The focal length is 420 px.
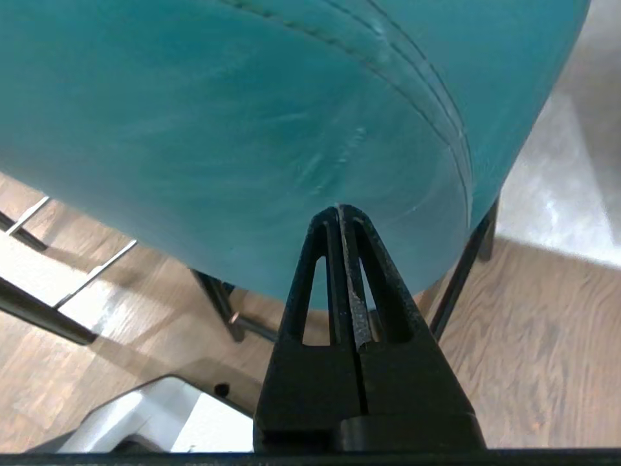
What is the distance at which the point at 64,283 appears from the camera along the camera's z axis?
1.05 meters

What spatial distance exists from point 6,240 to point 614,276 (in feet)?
4.87

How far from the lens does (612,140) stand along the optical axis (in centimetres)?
91.5

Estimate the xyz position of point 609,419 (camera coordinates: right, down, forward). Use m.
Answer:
(0.480, 0.298, 0.667)

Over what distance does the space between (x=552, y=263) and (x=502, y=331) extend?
0.17m

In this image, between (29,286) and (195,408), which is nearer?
(195,408)

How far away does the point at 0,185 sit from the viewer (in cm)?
129.2

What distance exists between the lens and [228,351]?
2.844 ft

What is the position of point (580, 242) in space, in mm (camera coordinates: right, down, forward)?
(530, 19, 819)

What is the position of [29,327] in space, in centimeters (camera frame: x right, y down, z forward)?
(-68.9, 23.1, 101.0)

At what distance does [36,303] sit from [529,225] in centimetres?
99.8

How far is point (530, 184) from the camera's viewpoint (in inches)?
35.67

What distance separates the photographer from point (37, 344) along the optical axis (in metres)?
0.98

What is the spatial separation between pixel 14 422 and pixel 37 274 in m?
0.37

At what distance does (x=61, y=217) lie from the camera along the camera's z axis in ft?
3.82

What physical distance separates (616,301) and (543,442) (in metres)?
0.29

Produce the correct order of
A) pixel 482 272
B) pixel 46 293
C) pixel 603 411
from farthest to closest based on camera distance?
pixel 46 293 → pixel 482 272 → pixel 603 411

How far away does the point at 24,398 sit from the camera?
3.014 feet

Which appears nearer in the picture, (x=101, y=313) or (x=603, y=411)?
(x=603, y=411)

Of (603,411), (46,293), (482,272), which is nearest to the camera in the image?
(603,411)

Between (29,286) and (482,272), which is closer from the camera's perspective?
(482,272)

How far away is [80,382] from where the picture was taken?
2.973 feet

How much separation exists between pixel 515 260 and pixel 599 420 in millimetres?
299
